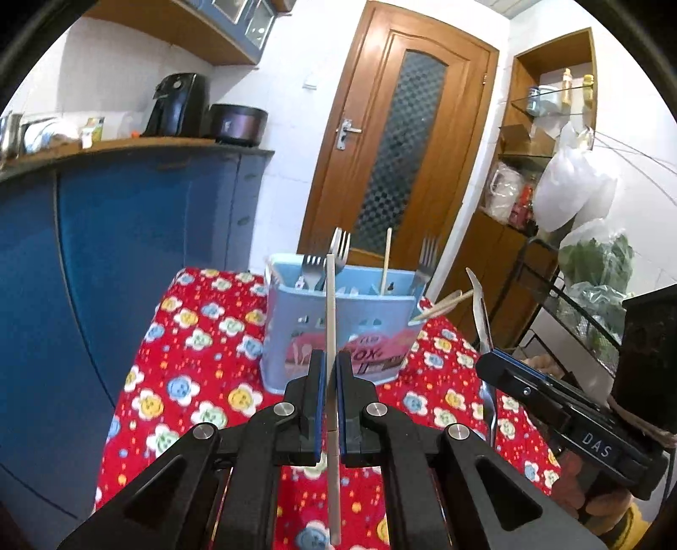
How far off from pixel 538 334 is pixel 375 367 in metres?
0.650

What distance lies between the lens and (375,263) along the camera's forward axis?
1583 mm

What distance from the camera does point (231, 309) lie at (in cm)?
40.4

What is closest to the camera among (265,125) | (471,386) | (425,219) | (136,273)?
(471,386)

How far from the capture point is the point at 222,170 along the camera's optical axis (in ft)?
2.833

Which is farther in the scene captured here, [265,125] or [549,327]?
[265,125]

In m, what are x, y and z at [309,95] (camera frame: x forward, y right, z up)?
(1.159, -0.132, 1.080)

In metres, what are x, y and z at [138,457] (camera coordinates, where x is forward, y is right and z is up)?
(0.158, -0.188, -0.161)

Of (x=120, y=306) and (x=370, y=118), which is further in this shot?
(x=370, y=118)

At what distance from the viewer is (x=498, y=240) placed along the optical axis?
1.011m

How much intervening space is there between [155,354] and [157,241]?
472 mm

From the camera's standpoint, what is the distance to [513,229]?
3.029 ft

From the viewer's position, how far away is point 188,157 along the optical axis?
0.608m

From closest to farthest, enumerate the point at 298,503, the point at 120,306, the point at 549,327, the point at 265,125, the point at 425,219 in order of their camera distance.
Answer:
the point at 298,503
the point at 120,306
the point at 549,327
the point at 265,125
the point at 425,219

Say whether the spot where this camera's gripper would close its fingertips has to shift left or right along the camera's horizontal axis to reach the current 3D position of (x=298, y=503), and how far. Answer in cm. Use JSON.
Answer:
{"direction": "left", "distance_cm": 3.2}

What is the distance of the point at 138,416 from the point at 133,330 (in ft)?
1.660

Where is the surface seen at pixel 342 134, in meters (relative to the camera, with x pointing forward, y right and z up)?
(1.239, 0.048, 0.843)

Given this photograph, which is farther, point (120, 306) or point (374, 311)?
point (120, 306)

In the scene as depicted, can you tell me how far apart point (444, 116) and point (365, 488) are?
1.629 metres

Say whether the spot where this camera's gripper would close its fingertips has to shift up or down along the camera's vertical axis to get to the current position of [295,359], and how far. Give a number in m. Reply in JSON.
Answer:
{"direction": "down", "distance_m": 0.038}

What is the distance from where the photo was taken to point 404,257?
1.564m

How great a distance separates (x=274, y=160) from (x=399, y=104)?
0.779m

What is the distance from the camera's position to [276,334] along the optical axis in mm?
250

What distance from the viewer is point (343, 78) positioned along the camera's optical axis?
42.56 inches

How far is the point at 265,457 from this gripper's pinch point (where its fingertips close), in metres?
0.075

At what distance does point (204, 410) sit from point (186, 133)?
965mm

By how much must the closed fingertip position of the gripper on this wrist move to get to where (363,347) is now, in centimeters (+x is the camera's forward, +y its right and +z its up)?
(14.8, 3.3, -2.8)
